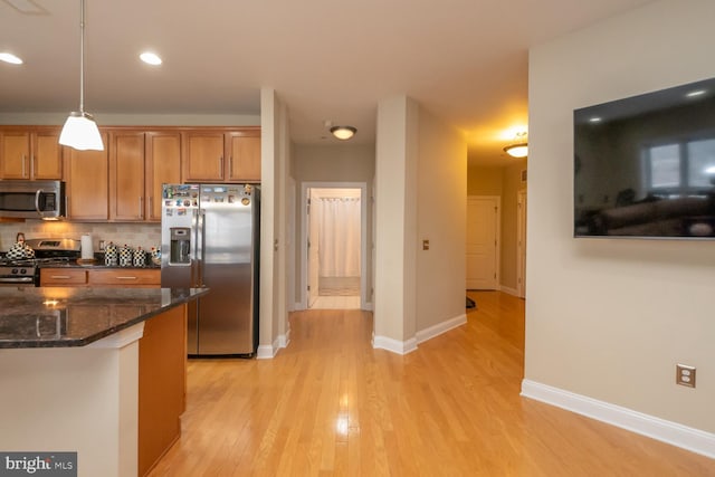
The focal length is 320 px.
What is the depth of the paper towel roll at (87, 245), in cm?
364.3
